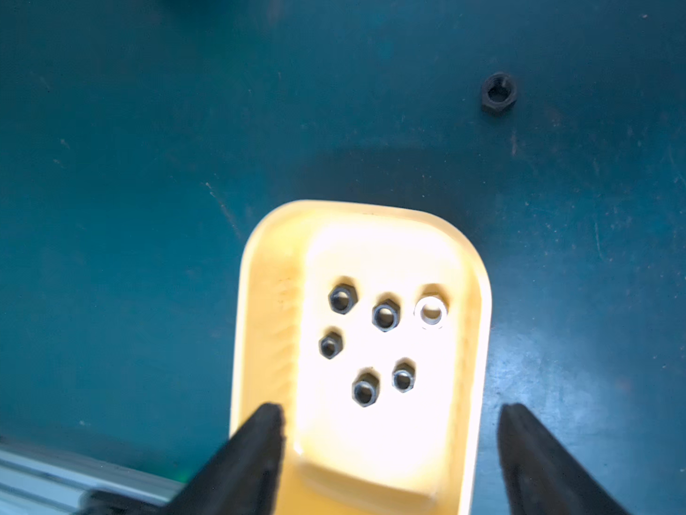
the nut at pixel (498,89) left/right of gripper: right
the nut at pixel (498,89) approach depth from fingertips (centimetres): 18.9
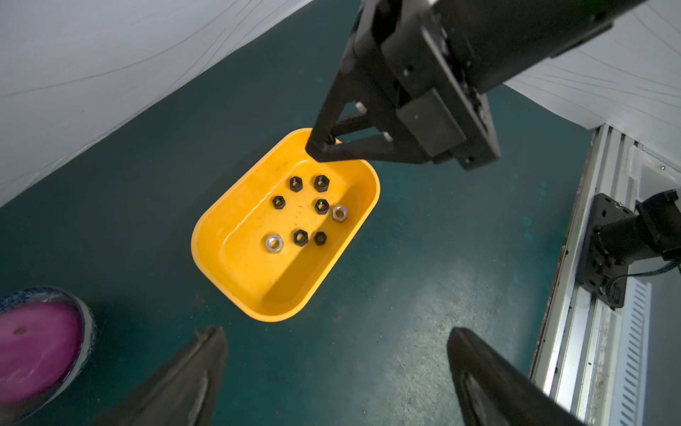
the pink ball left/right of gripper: left
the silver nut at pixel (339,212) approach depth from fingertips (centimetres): 27.6
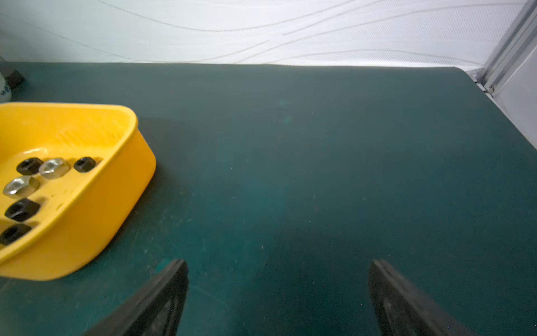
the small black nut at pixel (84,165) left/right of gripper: left
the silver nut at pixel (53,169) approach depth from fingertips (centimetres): 14.4
